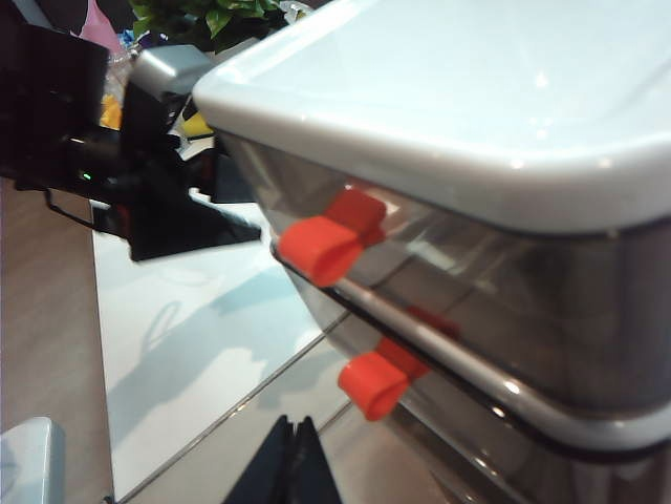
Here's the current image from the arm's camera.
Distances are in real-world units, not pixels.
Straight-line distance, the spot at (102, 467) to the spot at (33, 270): 147.7 centimetres.
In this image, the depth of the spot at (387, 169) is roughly 7.7 centimetres.
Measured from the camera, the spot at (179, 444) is 36.1 centimetres away.
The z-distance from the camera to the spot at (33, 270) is 234.8 centimetres.
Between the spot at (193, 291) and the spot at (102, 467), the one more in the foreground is the spot at (193, 291).
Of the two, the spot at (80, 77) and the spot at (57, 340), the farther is the spot at (57, 340).
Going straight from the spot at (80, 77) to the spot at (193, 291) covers 25.7 centimetres.
